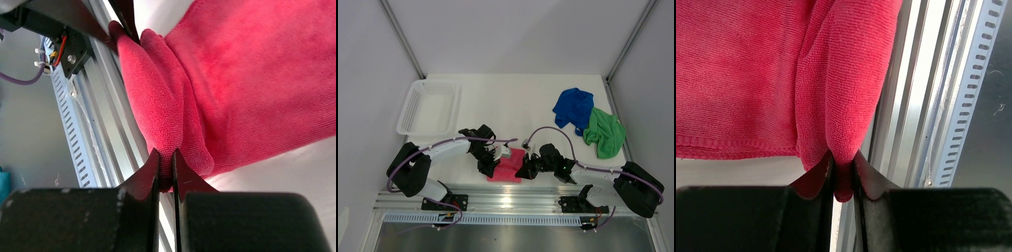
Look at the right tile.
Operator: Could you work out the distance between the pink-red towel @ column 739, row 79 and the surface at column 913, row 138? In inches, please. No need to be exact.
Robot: 7 in
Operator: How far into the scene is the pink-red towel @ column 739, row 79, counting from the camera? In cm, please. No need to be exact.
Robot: 14 cm
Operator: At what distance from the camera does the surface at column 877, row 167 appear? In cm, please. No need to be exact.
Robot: 23 cm
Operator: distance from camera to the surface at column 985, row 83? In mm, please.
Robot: 251 mm
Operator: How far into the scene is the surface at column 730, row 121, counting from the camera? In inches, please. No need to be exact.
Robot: 6 in
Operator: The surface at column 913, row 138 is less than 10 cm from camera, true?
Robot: no
